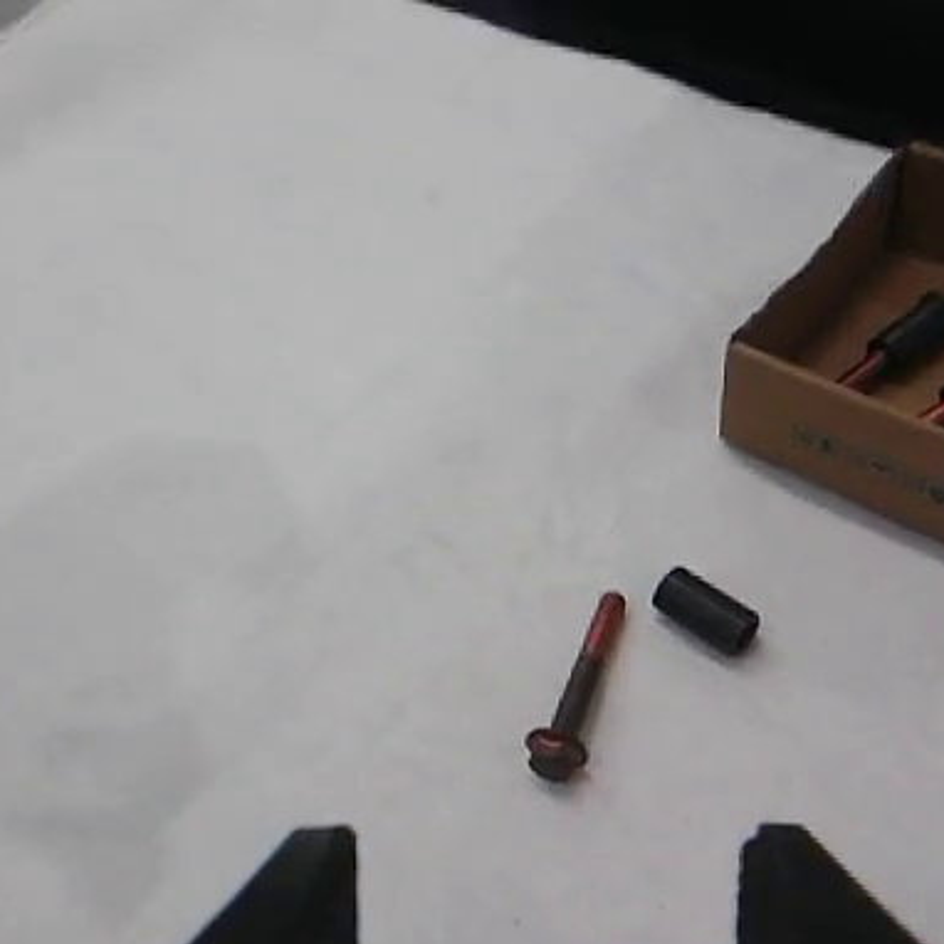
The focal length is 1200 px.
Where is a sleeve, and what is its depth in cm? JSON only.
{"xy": [705, 616], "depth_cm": 38.6}
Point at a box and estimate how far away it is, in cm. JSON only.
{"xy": [930, 483], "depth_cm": 40.3}
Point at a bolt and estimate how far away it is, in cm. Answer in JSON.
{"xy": [579, 685], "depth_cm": 37.6}
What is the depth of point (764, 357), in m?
0.415
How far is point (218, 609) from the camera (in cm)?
41.3
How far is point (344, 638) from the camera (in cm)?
40.1
